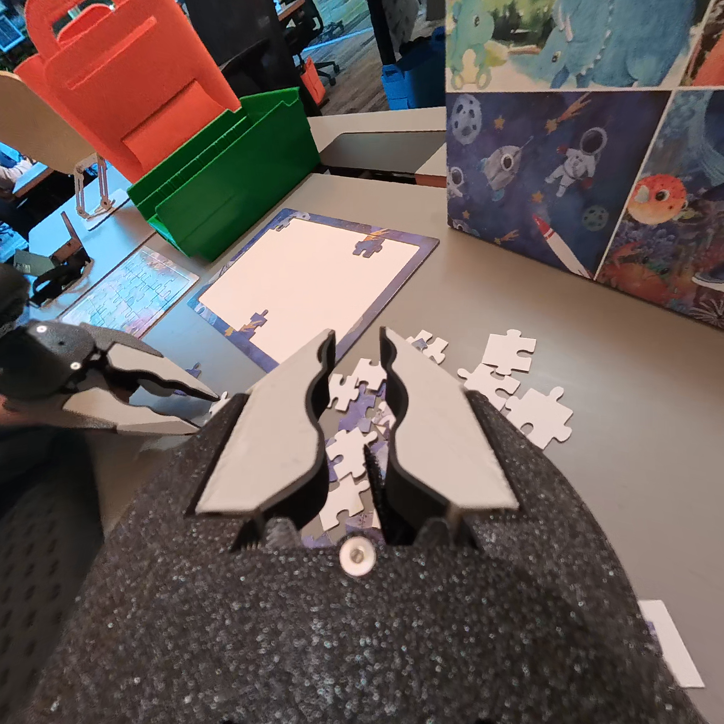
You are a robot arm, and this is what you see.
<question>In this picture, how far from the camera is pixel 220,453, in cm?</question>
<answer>7 centimeters</answer>
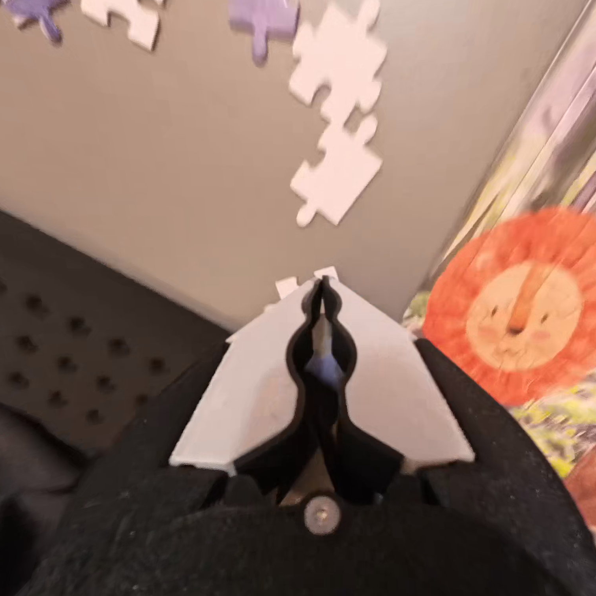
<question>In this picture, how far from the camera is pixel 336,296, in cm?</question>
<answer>12 centimeters</answer>
